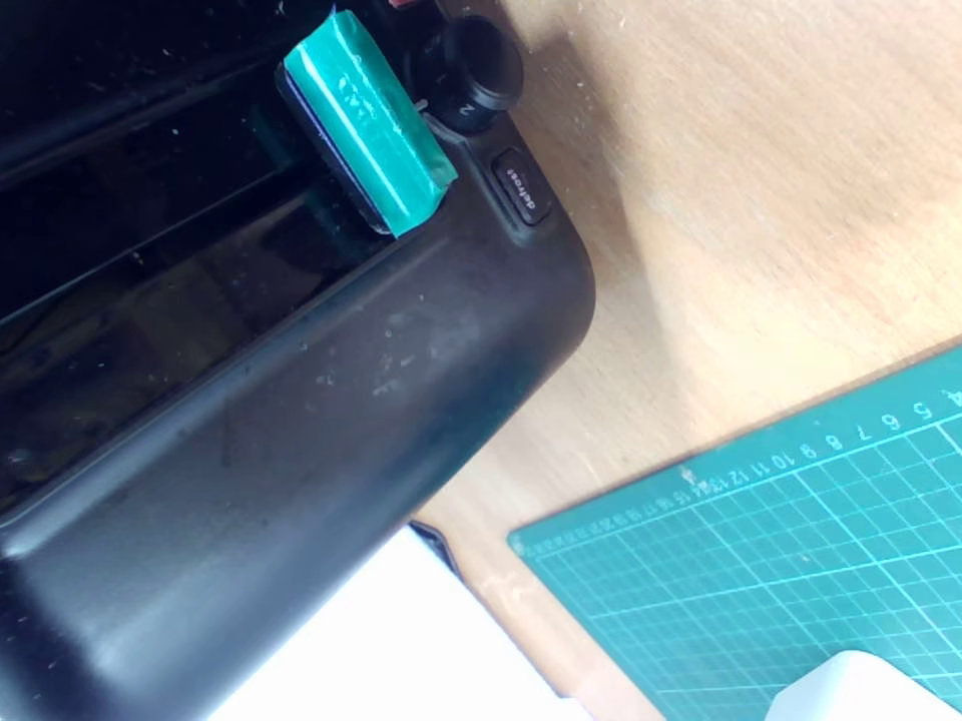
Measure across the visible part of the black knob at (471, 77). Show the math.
Actual span ≈ 3.0 cm
Edges: (435, 37), (501, 111)
Span in pixels = √((501 − 435)² + (111 − 37)²) = 99 px
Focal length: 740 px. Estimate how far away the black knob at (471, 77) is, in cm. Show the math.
Distance = focal length × actual span / span in pixels = 740 × 3.0 / 99 = 22.4 cm
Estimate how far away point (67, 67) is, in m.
0.179
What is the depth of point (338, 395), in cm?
20.4
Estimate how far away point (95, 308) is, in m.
0.171
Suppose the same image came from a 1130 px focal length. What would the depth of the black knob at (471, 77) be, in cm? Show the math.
Distance = focal length × actual span / span in pixels = 1130 × 3.0 / 99 = 34.2 cm
